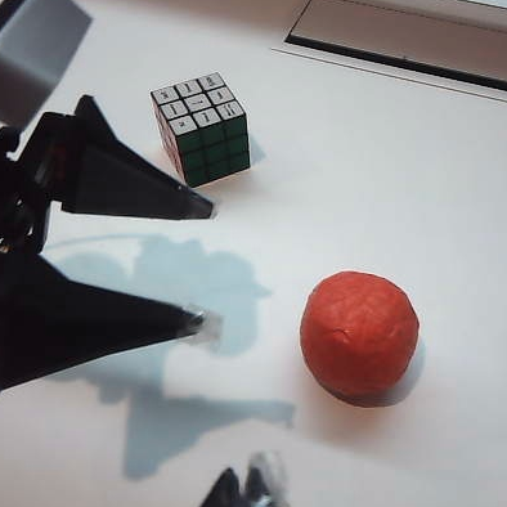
Q1. The gripper needs to line up with the orange-red fruit; what side-to-side move does that take?
A1. 3.8 cm right

Q2. my fingertips and the cube, less than 20 cm apart? (yes/no)
A2. no

Q3. Distance the end effector must still advance to come level with the orange-red fruit?
A3. roughly 19.4 cm

